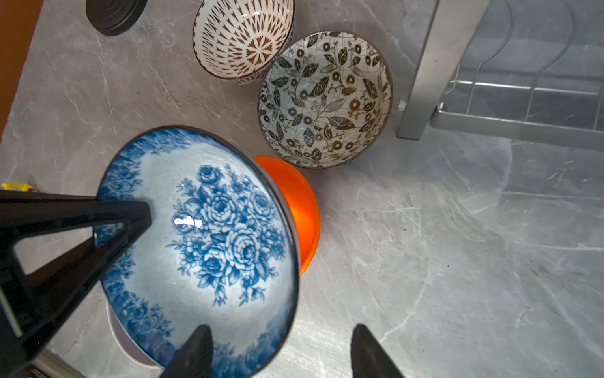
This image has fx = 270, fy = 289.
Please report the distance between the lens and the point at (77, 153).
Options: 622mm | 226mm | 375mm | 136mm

375mm

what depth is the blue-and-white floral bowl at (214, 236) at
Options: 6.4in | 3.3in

6.4in

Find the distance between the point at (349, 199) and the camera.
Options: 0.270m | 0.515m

0.270m

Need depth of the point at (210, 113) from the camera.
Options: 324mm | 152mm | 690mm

324mm

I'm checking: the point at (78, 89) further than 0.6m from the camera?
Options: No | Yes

No

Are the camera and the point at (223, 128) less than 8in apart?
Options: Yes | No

No

